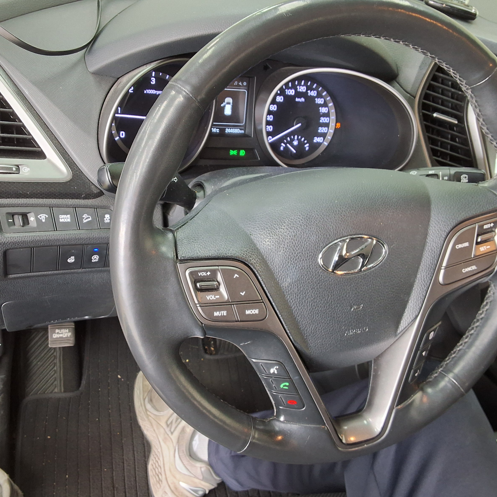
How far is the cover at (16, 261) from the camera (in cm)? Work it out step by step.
Edges: (17, 248), (17, 273)
True size ≈ 2.4 cm
Size in the image = 273 - 248 = 25 px
Focal length ≈ 560 px
Depth = focal length × true size / size in the image = 560 × 2.4 / 25 = 53.8 cm
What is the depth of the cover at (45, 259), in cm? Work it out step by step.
Edges: (32, 259), (58, 259)
True size ≈ 2.4 cm
Size in the image = 58 - 32 = 26 px
Depth = focal length × true size / size in the image = 560 × 2.4 / 26 = 51.7 cm
